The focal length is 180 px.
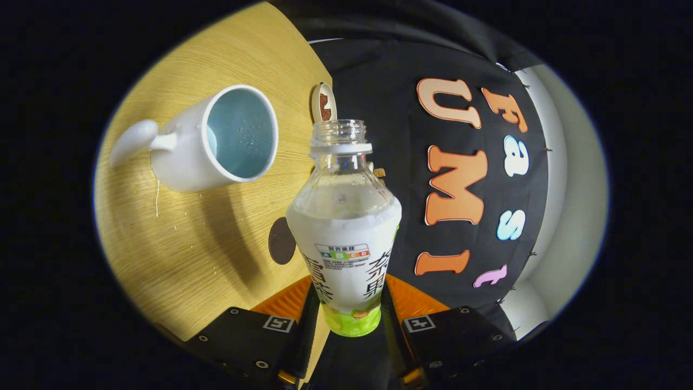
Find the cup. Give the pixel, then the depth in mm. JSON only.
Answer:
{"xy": [217, 140], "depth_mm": 145}

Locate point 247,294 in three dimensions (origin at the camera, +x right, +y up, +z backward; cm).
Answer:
(-16.4, -16.8, -20.8)

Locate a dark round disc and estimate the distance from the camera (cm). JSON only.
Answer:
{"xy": [282, 240], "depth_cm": 33.9}

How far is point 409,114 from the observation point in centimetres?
63.9

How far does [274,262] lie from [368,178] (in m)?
0.30

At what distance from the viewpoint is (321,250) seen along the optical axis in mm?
79

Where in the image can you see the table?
[179, 259]

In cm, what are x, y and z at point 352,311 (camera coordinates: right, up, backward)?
(0.1, -9.3, -10.8)

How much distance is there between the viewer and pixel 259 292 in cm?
23.8

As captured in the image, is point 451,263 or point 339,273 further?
point 451,263

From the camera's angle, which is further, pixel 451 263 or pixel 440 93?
pixel 451 263

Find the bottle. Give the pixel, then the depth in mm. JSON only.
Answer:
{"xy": [345, 227], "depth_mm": 72}

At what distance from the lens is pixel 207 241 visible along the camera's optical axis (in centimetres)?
15.9

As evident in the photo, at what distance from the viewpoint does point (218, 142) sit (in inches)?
5.77

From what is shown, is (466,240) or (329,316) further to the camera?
(466,240)

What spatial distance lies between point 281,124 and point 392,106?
1.753 ft

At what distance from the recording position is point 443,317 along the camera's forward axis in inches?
2.55

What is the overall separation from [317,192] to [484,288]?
1.23 m

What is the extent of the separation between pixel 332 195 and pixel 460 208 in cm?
75.7

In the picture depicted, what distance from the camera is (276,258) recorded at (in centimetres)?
30.9

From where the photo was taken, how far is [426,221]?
695mm
